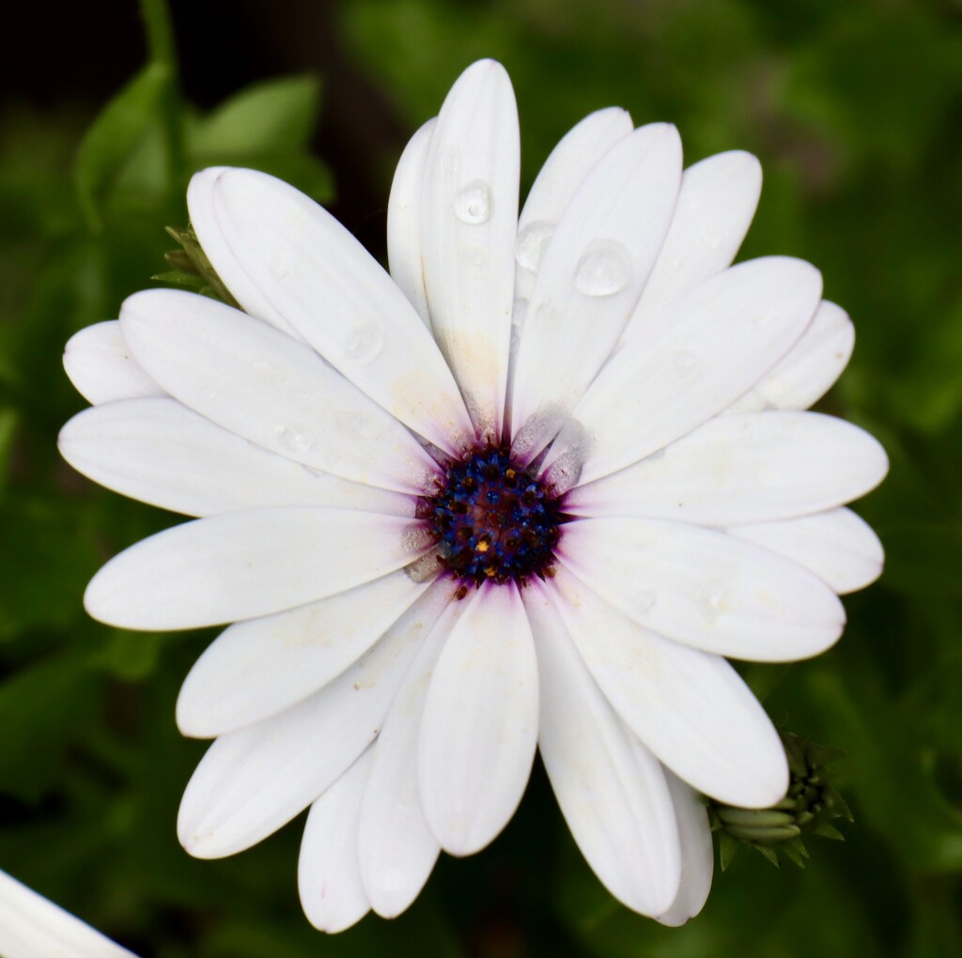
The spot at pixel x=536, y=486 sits 14.4 centimetres from the camera.
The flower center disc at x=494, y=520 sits 14.3 centimetres from the camera.
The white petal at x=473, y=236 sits 13.3 centimetres from the camera.
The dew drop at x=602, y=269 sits 13.1 centimetres from the camera.
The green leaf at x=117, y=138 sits 17.3 centimetres from the camera.
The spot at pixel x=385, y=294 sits 13.2 centimetres from the camera.
